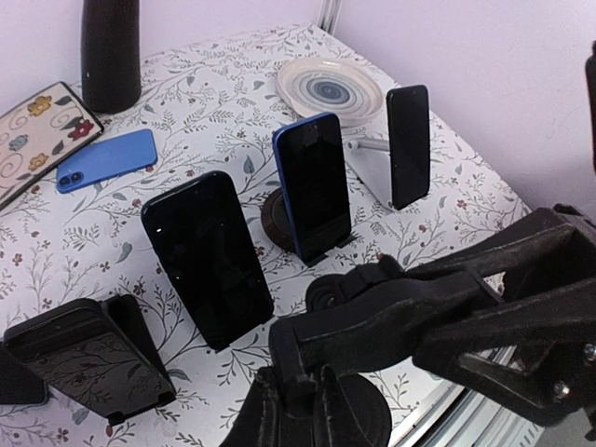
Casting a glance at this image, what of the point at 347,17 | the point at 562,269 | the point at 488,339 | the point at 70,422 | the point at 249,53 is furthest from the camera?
the point at 347,17

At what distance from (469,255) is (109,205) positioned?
14.75 inches

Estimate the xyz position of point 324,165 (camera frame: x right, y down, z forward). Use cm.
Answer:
(2.8, -5.0, 29.4)

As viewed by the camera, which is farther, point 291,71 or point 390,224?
point 291,71

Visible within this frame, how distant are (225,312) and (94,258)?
0.579ft

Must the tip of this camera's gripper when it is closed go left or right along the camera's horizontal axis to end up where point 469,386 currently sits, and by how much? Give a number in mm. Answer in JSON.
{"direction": "right", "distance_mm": 59}

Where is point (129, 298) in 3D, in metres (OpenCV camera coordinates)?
(-0.166, 0.080, 0.285)

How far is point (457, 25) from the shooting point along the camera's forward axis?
1.532 feet

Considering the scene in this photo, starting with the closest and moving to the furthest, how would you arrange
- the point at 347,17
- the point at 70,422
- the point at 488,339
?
the point at 488,339
the point at 70,422
the point at 347,17

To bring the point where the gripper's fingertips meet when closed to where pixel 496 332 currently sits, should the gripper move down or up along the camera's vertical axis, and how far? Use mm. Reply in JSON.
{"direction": "up", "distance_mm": 18}

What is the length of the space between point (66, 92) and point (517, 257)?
2.024ft

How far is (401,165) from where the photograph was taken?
35.4cm

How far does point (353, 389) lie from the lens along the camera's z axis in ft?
0.83

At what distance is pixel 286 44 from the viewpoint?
0.60m

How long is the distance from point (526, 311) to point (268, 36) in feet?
2.29

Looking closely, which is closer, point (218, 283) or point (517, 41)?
point (218, 283)

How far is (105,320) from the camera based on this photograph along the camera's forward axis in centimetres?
15.1

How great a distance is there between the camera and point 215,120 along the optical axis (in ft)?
1.46

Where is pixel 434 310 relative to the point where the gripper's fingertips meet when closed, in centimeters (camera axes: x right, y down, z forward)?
(4.3, -2.4, -0.5)

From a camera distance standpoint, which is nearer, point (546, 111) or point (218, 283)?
point (218, 283)

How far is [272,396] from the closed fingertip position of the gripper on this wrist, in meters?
0.02

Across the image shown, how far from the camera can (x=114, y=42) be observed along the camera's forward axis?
33.3cm

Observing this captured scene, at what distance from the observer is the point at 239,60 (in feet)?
1.78

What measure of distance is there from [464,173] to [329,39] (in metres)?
0.43

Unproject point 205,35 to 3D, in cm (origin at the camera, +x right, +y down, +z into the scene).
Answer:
(-18.6, -37.9, 56.6)

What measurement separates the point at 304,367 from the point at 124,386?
193 mm

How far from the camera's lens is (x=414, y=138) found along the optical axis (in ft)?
1.15
